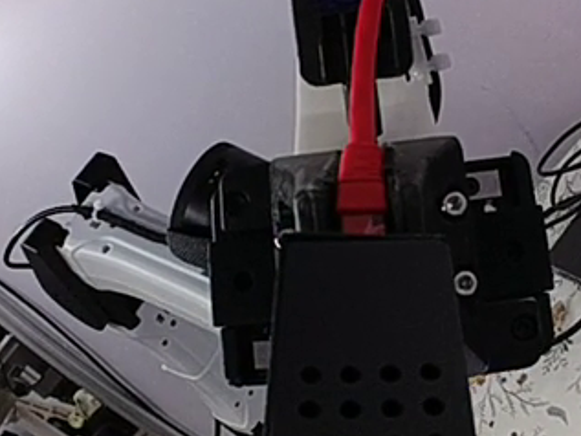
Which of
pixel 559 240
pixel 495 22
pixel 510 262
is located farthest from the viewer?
pixel 495 22

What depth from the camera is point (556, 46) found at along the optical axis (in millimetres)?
733

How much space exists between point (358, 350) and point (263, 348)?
108mm

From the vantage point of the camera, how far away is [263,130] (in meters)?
0.778

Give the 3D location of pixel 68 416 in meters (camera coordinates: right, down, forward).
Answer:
(-0.540, 0.483, 1.405)

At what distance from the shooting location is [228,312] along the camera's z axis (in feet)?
0.613

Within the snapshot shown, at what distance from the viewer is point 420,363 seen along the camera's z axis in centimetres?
8.4

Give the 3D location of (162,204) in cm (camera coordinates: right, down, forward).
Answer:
(-16.8, -1.6, 81.0)

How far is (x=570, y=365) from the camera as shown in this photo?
1.603 ft

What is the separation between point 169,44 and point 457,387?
0.727 metres

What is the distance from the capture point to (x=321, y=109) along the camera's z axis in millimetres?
198

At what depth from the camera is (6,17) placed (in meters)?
0.738

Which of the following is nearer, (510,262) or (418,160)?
(418,160)

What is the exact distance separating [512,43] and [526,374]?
425 millimetres

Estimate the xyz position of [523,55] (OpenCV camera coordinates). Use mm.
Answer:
(295, -205, 739)

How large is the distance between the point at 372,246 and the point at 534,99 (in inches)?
29.10

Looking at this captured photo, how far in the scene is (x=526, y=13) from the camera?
721 mm

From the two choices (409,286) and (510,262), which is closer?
(409,286)

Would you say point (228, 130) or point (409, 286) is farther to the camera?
point (228, 130)

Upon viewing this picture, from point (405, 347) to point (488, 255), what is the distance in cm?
9.9

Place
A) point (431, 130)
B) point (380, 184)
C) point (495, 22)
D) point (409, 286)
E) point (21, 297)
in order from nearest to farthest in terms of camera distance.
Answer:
point (409, 286) < point (380, 184) < point (431, 130) < point (495, 22) < point (21, 297)

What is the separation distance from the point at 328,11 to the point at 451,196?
6.8 centimetres

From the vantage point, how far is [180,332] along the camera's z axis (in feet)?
1.690
